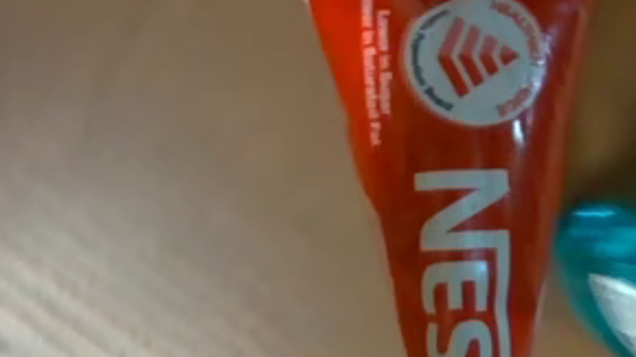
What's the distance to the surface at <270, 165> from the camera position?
About 23.1 cm
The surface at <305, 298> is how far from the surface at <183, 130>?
About 6.4 cm
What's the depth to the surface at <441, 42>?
About 7.1 cm
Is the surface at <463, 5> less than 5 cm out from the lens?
No
